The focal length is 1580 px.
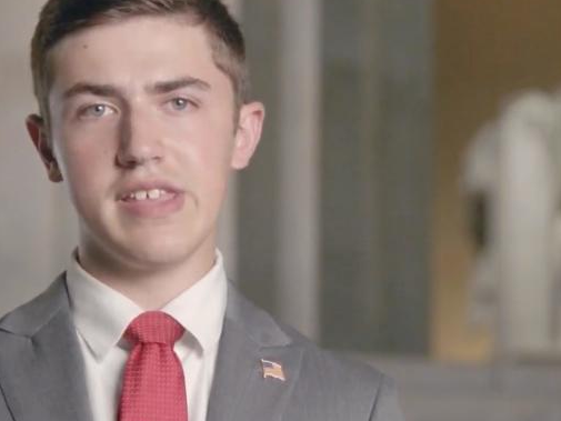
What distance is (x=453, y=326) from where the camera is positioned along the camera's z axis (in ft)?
39.0

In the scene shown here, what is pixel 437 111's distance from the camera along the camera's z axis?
481 inches

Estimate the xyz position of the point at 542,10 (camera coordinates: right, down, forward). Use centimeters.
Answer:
(206, -157, 1236)

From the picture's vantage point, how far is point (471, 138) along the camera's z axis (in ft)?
40.0

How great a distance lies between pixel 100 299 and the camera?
1.34 meters

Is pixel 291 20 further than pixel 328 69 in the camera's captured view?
No

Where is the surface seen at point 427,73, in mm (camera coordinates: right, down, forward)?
(965, -901, 10392)

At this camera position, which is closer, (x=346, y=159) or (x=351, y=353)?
(x=351, y=353)

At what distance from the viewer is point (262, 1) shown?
7.70 m

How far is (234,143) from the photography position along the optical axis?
1382 millimetres

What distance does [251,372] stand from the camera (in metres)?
1.36

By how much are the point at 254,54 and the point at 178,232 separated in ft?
20.7

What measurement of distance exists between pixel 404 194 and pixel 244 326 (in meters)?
8.93

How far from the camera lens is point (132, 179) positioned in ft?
4.21

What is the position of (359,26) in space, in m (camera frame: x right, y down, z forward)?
(0.49, -1.15, 9.88)

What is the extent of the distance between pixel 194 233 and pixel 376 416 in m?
0.24

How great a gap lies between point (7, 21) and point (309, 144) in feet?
6.59

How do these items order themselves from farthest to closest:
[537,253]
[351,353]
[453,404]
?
[537,253], [351,353], [453,404]

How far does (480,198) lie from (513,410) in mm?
4563

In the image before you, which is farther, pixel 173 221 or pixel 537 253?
pixel 537 253

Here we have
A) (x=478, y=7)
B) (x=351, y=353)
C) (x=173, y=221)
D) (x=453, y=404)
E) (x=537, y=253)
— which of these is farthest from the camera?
(x=478, y=7)

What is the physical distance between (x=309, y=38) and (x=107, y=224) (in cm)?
631

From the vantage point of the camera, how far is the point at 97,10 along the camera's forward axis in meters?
1.31
